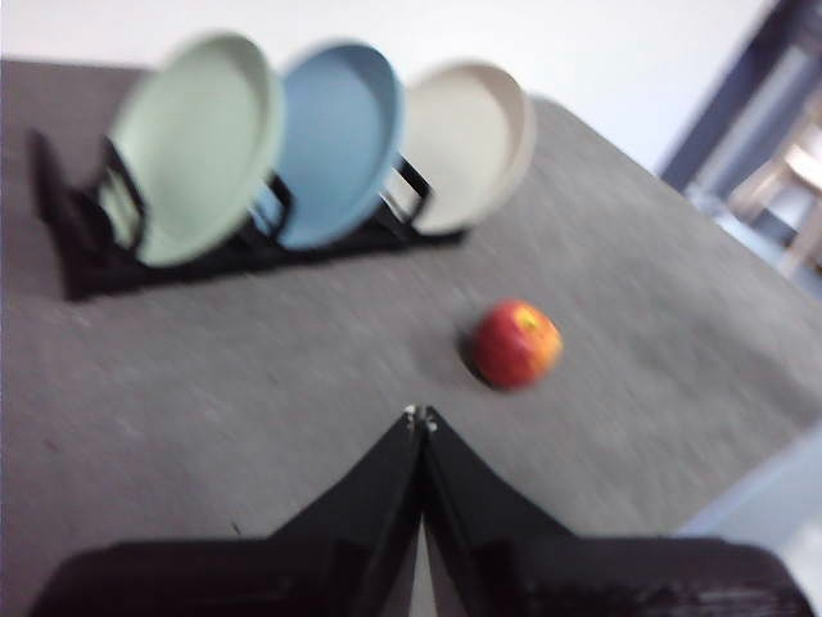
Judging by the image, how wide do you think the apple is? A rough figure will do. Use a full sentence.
For the apple, the width is 75 millimetres.

